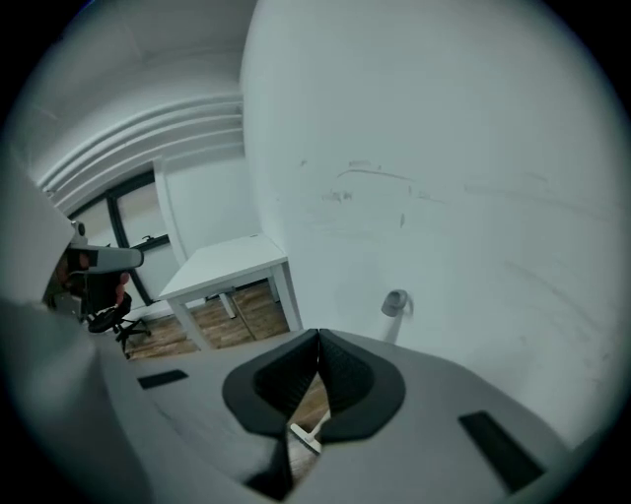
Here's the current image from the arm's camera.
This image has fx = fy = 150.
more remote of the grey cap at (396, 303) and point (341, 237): point (341, 237)
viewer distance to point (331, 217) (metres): 0.26
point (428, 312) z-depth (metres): 0.14
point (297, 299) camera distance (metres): 0.76
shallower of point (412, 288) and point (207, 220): point (412, 288)
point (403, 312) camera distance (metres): 0.17
